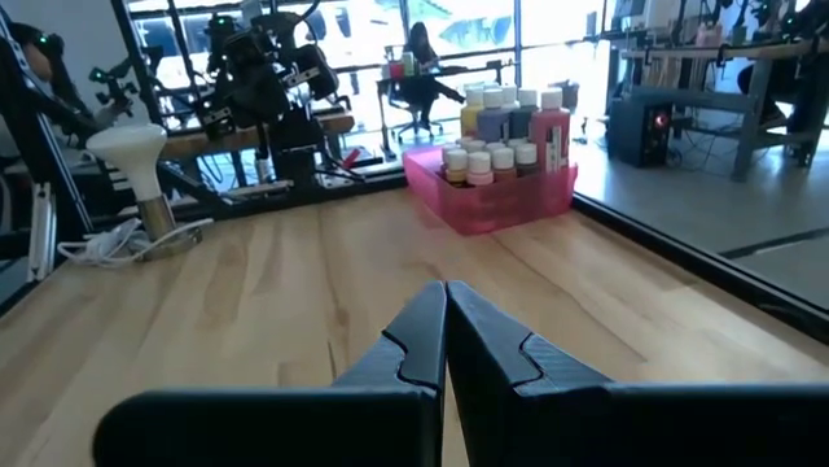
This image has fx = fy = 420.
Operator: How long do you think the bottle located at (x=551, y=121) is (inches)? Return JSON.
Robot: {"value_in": 4.1}
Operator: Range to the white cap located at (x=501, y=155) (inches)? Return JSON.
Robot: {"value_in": 21.1}
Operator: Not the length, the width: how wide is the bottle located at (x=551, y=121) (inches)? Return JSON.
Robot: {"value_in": 1.8}
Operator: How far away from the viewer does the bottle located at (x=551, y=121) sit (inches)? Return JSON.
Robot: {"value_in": 21.1}
